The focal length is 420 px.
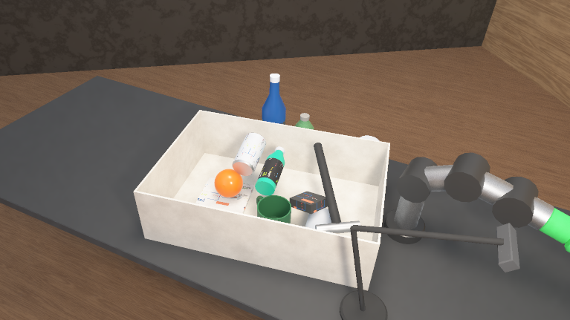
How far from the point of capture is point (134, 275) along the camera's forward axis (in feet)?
5.912

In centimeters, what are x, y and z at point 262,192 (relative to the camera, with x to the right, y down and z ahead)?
(-6.1, 9.0, 116.9)

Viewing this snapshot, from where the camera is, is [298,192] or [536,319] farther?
[298,192]

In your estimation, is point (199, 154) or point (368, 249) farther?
point (199, 154)

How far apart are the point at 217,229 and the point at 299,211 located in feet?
0.949

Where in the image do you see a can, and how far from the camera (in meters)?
[249, 154], 1.196 meters

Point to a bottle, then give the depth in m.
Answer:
(270, 172), 1.163 m

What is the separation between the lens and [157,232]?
3.664 feet

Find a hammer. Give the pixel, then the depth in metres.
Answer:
[330,197], 1.107 metres

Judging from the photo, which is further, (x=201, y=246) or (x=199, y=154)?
(x=199, y=154)

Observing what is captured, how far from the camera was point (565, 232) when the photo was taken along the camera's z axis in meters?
0.924

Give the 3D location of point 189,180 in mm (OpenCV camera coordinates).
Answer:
(-298, 65, 1332)

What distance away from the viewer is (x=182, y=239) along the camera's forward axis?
1107mm

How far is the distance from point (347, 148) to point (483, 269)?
49.3 cm

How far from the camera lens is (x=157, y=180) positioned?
3.761ft

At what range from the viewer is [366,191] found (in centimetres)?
132.1

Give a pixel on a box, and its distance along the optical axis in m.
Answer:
(308, 202), 1.123 m

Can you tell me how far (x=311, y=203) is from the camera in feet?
3.649

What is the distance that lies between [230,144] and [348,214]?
0.452m

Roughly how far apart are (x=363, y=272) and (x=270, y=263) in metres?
0.235

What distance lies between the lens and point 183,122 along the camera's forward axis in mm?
1595
